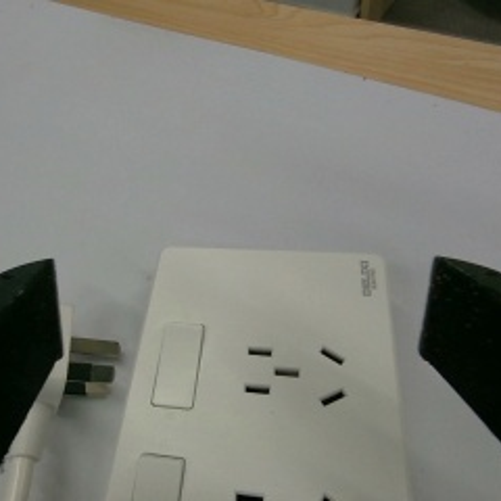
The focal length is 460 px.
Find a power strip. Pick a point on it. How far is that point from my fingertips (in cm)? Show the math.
Where the fingertips would meet: at (237, 276), depth: about 11.2 cm
Power strip: at (261, 420), depth: about 13.8 cm
Ahead = object depth - fingertip depth = 13.8 - 11.2 = 2.6 cm
Right of the fingertips: about 1.0 cm
Down from the fingertips: about 4.5 cm
Straight-line distance = sqrt(ahead^2 + right^2 + down^2) = sqrt(2.6^2 + 1.0^2 + 4.5^2) = 5.3 cm
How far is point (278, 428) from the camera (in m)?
0.14
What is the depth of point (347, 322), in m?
0.15
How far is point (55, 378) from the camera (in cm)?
13.9
